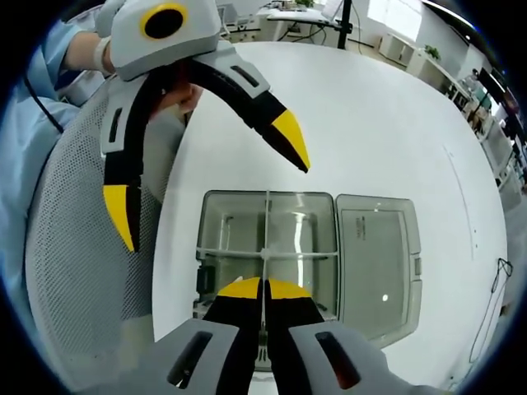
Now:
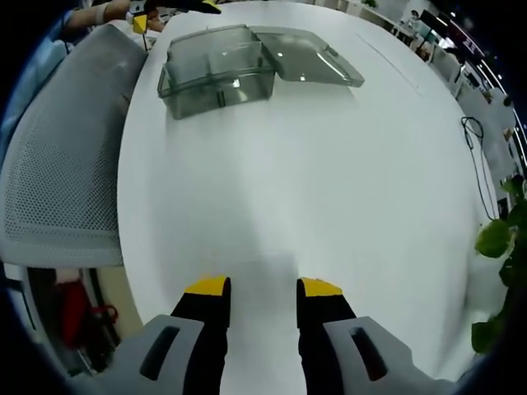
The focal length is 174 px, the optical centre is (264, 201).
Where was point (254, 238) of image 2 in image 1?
out of view
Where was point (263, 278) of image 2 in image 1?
out of view
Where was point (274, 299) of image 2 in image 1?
out of view
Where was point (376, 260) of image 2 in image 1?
out of view
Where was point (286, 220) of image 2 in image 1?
out of view
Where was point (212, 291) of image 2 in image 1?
on the gripper
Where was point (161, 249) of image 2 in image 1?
out of view
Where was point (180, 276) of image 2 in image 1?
out of view
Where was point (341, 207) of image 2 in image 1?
out of view
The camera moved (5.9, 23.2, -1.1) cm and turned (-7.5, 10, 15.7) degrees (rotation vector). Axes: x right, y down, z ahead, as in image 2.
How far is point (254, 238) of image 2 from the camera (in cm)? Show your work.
In image 1: out of view, so can't triangulate
Estimated depth ~ 13.5 cm
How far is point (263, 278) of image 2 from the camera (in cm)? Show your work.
In image 1: out of view, so can't triangulate
Estimated depth ~ 12.7 cm
